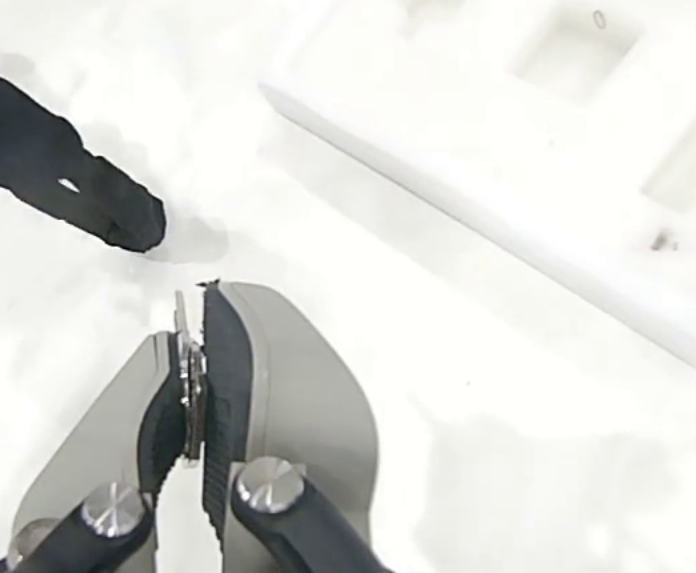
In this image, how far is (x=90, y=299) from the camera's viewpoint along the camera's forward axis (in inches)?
18.43

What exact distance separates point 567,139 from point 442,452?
18.0 centimetres

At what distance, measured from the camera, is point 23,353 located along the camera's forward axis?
473 mm

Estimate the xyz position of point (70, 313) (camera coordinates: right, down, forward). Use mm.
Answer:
(-220, 22, 471)

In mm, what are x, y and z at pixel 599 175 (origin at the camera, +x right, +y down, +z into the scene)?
(124, -55, 355)

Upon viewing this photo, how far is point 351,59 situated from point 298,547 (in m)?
0.38

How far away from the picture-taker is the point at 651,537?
32.7 centimetres

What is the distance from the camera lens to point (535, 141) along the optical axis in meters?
0.37

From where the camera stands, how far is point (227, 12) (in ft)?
1.66

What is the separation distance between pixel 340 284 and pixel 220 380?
306 mm

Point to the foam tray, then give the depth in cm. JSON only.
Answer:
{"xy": [635, 95], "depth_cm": 36.3}

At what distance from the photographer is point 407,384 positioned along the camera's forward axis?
1.253 feet

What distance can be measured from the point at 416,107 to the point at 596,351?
169mm

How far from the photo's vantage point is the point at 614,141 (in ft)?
1.18

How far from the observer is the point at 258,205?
17.66 inches

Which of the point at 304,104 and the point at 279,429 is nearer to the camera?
the point at 279,429

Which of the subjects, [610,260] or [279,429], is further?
[610,260]

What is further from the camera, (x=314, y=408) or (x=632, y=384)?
(x=632, y=384)

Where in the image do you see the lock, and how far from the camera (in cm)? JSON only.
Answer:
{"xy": [196, 380], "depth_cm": 11.2}
